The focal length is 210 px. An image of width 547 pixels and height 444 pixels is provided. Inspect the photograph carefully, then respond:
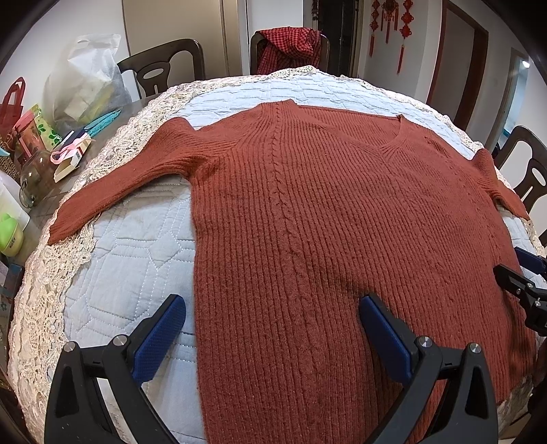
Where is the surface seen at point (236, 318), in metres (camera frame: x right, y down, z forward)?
(-0.017, 0.042, 0.099)

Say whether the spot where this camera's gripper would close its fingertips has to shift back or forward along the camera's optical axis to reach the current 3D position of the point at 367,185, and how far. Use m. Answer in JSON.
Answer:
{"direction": "forward", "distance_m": 0.027}

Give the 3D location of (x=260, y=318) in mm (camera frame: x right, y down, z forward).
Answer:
(-5, 41, 98)

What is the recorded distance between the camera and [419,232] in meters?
0.13

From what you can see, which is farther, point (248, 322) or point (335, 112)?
point (335, 112)

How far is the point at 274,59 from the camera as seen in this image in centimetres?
75.0

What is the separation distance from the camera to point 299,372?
8.1 centimetres

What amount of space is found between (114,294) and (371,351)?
160mm

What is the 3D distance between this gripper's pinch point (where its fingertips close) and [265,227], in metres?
0.04

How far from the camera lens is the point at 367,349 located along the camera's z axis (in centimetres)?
8.6

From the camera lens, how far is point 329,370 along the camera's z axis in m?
0.08

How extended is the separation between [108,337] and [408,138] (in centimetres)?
37.9

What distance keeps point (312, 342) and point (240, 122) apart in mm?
243

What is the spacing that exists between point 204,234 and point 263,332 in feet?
0.23

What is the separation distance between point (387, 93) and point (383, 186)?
47.8 cm

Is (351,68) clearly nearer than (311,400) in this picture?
No

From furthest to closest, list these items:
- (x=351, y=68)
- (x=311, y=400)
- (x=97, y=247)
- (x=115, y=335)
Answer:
(x=351, y=68) → (x=97, y=247) → (x=115, y=335) → (x=311, y=400)

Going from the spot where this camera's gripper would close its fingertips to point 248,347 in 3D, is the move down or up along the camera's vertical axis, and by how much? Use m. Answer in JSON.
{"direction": "down", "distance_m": 0.019}

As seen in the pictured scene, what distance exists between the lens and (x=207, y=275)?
4.48 inches

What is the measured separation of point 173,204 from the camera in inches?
6.23

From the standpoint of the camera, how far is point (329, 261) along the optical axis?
0.380 feet

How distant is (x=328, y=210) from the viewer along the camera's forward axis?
140mm

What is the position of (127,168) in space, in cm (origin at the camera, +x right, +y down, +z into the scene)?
(-15.2, -7.0, 17.8)

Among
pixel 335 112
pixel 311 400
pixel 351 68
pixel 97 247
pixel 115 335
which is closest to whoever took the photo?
pixel 311 400

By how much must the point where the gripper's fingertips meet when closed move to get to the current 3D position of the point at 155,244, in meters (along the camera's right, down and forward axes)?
(-0.082, -0.028, 0.005)

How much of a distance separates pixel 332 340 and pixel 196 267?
8.4cm

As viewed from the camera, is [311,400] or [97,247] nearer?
[311,400]
